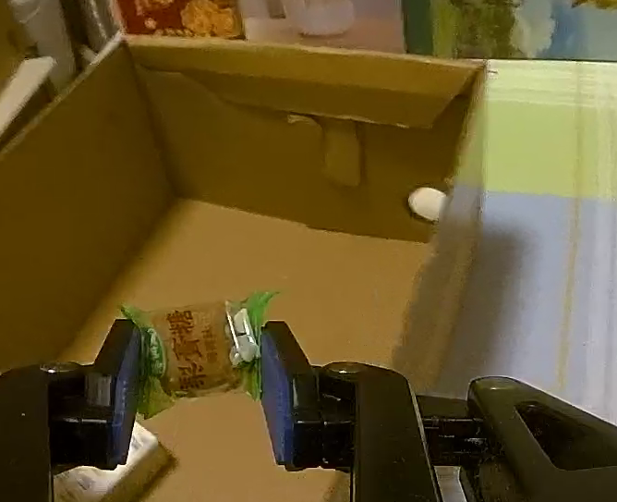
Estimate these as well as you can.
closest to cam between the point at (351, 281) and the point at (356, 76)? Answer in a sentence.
Out of the point at (351, 281) and the point at (356, 76), closest to the camera is the point at (356, 76).
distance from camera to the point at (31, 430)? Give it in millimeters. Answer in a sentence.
The camera is separated from the point at (31, 430) by 77 mm.
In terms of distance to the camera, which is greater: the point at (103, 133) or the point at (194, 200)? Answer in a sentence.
In this photo, of the point at (103, 133) and the point at (194, 200), the more distant one is the point at (194, 200).
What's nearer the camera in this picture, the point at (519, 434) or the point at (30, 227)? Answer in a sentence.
Depth-wise, of the point at (519, 434) and the point at (30, 227), the nearer is the point at (519, 434).
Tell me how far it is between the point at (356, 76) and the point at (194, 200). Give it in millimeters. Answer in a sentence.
The distance from the point at (356, 76) to the point at (194, 200) is 169 mm.
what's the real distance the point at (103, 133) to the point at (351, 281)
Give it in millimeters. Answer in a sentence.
The point at (351, 281) lies at a distance from the point at (103, 133) of about 166 mm.
